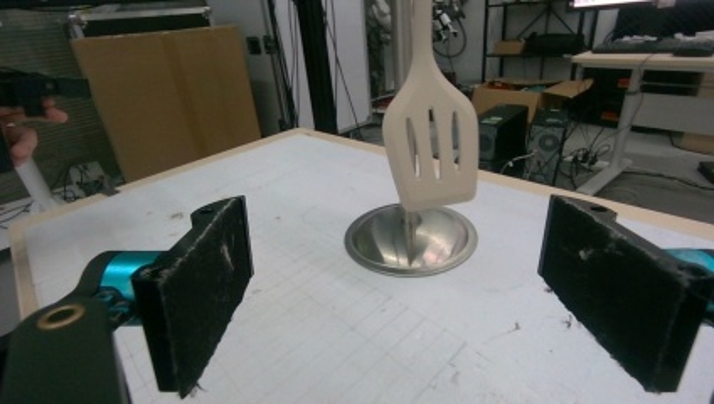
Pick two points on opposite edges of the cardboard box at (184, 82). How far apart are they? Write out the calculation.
Physical size: about 74.1 cm
Endpoints: (97, 112), (244, 63)
Size in the image = sqrt((244 - 97)^2 + (112 - 63)^2) = 155 px
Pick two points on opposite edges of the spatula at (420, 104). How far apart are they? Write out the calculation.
Physical size: about 5.9 cm
Endpoints: (386, 113), (462, 95)
Size in the image = sqrt((462 - 386)^2 + (113 - 95)^2) = 78 px
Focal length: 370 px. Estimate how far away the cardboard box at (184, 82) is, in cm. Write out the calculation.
Distance from the camera = focal length * physical size / size in the image = 370 * 74.1 / 155 = 176.9 cm
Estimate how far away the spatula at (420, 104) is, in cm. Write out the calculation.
Distance from the camera = focal length * physical size / size in the image = 370 * 5.9 / 78 = 28.0 cm
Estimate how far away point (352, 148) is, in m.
0.699
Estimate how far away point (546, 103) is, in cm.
236.6
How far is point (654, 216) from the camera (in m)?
0.401
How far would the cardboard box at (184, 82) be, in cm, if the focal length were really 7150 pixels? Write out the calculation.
Distance from the camera = focal length * physical size / size in the image = 7150 * 74.1 / 155 = 3418.2 cm
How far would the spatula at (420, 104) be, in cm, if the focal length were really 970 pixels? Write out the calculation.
Distance from the camera = focal length * physical size / size in the image = 970 * 5.9 / 78 = 73.4 cm
